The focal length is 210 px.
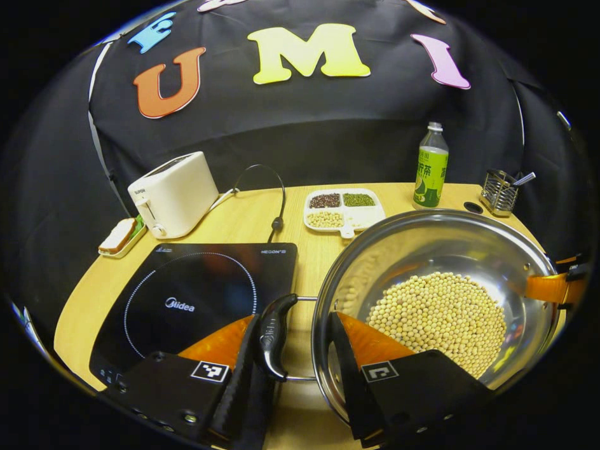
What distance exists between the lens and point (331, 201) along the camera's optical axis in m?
0.418

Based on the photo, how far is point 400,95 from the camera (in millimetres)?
421

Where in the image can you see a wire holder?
[497,192]

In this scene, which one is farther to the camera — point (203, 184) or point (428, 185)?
point (203, 184)

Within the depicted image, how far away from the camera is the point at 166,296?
200 millimetres

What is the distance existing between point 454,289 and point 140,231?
628 millimetres

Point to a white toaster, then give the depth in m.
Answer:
(173,194), 0.341 m

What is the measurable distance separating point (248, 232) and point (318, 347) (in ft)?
1.008

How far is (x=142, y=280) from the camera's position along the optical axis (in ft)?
0.733

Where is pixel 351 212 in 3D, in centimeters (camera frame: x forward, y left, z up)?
(37.1, -9.7, 2.7)

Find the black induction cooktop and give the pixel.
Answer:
[195, 283]

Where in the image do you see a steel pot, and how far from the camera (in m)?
(436, 245), 0.189 m

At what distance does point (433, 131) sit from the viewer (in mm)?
264

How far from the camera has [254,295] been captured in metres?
0.200

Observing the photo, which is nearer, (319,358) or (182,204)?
(319,358)

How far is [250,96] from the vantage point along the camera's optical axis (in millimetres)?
447

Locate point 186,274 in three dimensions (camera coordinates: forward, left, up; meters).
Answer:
(0.235, 0.152, -0.074)

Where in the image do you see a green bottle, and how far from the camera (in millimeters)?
[430,169], 294 millimeters

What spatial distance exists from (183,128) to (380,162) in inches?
24.38

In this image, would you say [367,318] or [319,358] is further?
[367,318]

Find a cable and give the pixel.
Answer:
(277, 225)

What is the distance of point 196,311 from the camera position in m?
0.182

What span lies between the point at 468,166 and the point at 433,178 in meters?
0.409
